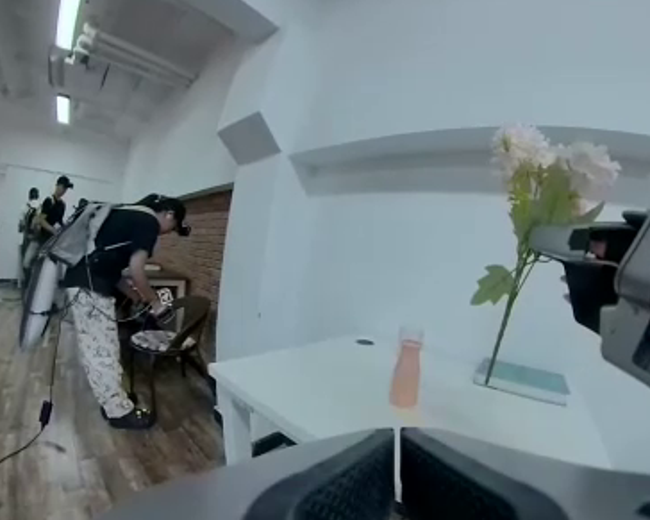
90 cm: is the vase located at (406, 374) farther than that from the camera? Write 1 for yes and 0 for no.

0

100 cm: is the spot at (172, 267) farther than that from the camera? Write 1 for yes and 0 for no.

1

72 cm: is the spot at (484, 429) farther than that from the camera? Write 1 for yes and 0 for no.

0

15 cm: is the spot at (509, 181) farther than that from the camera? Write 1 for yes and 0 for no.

1

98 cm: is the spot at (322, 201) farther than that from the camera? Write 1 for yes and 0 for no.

1

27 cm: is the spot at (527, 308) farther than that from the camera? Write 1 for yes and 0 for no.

1

